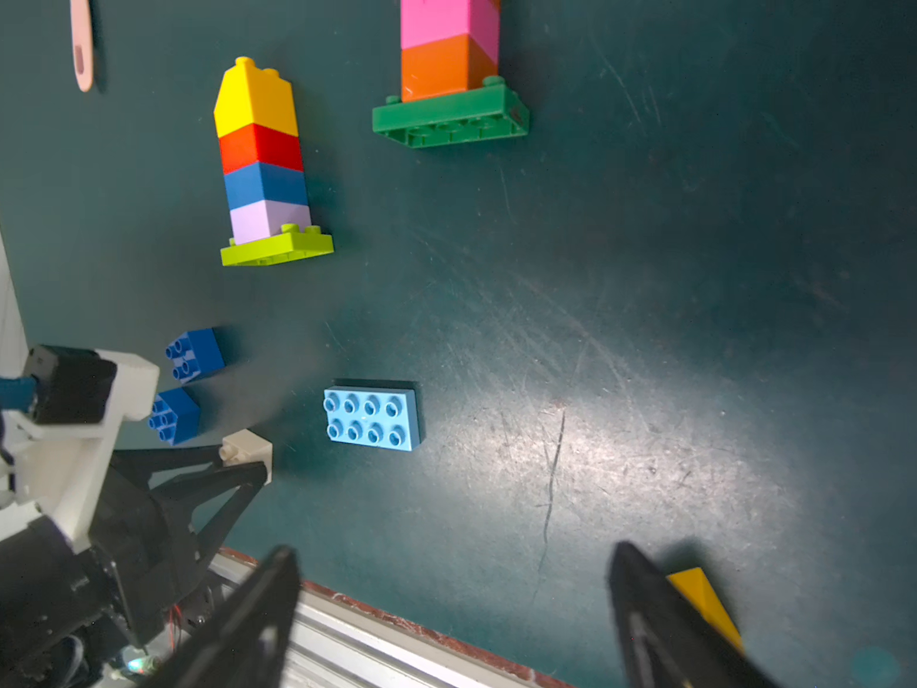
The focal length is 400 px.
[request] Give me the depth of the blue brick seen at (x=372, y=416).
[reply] 0.235 meters.
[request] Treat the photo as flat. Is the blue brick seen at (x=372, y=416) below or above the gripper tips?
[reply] Above.
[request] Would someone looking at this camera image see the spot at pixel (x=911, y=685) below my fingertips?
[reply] Yes.
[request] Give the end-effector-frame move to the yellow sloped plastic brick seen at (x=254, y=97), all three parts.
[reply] 0.106 meters left, 0.104 meters up, 0.186 meters forward.
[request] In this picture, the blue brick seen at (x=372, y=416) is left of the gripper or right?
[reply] Left.
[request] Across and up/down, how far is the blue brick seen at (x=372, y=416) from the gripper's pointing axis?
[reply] 0.045 meters left, 0.052 meters down.
